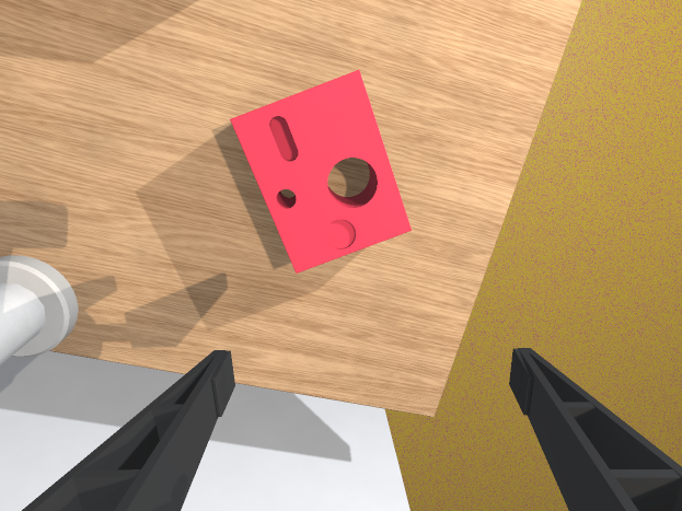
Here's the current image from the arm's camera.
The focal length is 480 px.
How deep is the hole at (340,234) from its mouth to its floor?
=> 3 millimeters
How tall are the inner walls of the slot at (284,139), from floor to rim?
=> 12 millimeters
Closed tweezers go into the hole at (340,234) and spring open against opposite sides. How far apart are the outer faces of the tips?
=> 25 millimeters
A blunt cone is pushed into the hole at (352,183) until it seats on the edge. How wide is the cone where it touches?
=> 39 millimeters
